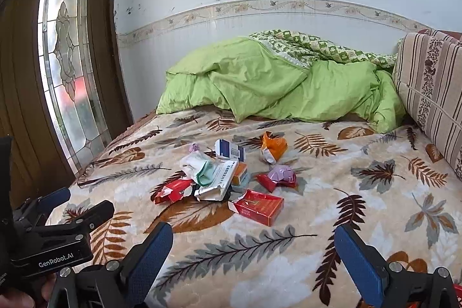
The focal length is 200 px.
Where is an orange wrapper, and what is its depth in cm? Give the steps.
Pixel: (273, 145)
Edge pixels: (267, 162), (277, 136)
Span in the image = sqrt((277 - 267)^2 + (162 - 136)^2) = 28 px
Actual span: about 6.7 cm
Depth = focal length * actual span / span in the image = 200 * 6.7 / 28 = 47.9 cm
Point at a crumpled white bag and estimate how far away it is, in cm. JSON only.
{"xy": [199, 166], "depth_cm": 34.1}
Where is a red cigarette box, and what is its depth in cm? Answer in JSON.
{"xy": [260, 206], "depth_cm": 34.2}
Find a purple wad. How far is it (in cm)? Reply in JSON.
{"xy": [282, 175], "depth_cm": 40.0}
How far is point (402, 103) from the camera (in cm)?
60.7
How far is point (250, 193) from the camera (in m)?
0.376
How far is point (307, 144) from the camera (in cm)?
56.7
